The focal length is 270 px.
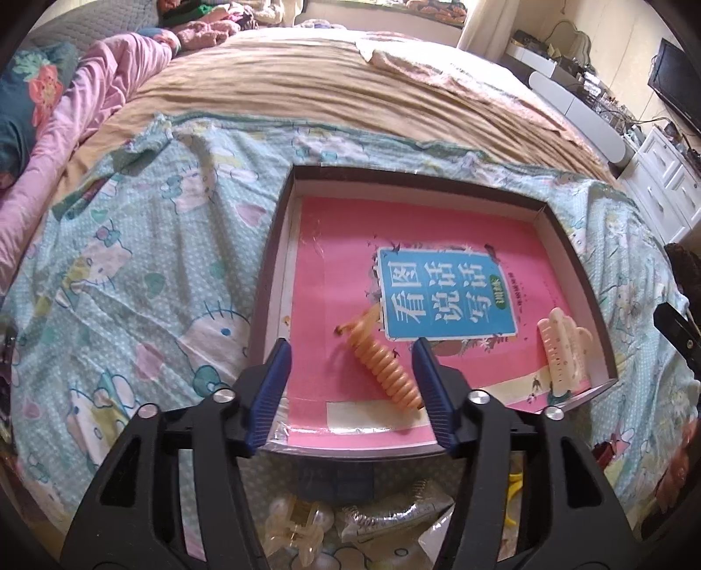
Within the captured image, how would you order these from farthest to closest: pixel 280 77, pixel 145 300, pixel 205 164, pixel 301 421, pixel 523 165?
1. pixel 280 77
2. pixel 523 165
3. pixel 205 164
4. pixel 145 300
5. pixel 301 421

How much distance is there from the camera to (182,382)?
5.86 inches

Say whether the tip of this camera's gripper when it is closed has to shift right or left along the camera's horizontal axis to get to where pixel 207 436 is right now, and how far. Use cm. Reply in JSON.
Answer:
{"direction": "left", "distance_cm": 3.8}

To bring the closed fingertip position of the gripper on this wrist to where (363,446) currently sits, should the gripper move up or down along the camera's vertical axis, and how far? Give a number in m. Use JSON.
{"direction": "down", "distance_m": 0.069}

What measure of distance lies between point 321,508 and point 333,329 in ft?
0.402

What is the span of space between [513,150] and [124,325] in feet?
1.989

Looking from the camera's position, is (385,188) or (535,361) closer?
(535,361)

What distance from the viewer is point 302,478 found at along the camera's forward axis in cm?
11.8

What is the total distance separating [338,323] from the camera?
0.190 m

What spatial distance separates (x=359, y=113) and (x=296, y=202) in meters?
0.249

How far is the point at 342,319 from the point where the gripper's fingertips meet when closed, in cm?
6.2

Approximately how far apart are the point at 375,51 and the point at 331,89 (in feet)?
0.949

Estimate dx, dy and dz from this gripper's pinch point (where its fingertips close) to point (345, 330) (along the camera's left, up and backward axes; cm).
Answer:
(0.3, 0.0, -5.2)

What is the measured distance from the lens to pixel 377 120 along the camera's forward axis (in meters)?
0.374

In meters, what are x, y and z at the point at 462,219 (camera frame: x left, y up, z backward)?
(-0.119, 0.064, -0.265)

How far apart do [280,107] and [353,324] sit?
38.7 centimetres

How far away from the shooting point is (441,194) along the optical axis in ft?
0.849

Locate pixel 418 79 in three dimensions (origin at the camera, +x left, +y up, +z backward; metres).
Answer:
(-0.166, 0.490, -0.511)

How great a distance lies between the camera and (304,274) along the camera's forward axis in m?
0.210

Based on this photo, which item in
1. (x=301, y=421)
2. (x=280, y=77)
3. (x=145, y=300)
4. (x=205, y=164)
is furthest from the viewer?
(x=280, y=77)

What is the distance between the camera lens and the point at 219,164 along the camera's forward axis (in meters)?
0.258

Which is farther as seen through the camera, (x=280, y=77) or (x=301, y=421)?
(x=280, y=77)

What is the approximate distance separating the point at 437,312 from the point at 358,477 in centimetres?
13.3

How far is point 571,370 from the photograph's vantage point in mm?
157

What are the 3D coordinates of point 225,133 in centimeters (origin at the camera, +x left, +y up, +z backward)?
(18.1, 21.3, -32.1)

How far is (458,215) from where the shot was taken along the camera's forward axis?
0.268 meters
